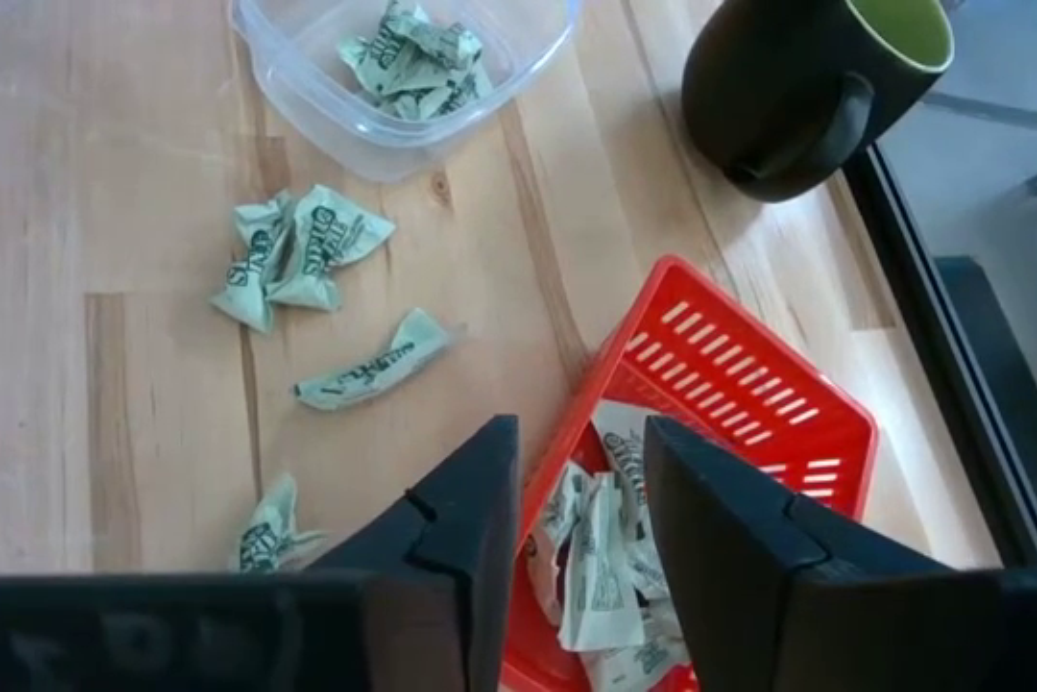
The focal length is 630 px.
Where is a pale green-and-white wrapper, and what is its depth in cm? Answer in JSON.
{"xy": [337, 391], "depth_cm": 20.7}
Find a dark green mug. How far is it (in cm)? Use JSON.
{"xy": [811, 70], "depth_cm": 27.2}
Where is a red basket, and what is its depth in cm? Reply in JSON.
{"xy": [696, 364], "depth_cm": 26.0}
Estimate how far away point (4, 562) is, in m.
0.167
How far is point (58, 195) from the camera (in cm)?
20.3
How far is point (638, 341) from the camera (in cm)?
26.1
